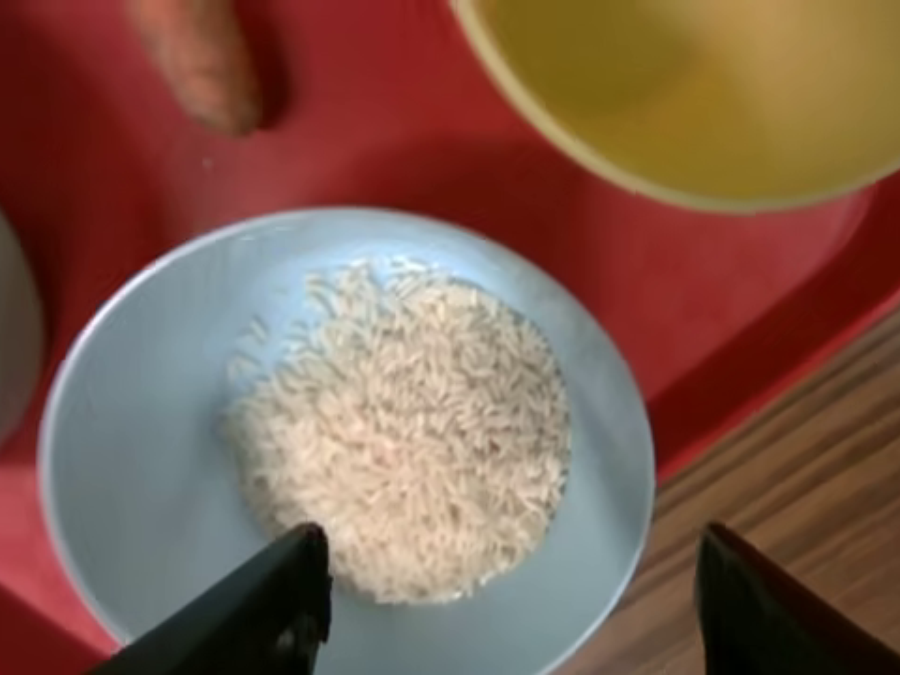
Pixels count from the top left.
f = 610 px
Query: Measure how far the light blue bowl located at [141, 467] is from the gripper's fingertips. Answer in centimetres. Tell me briefly.
Result: 9.6 cm.
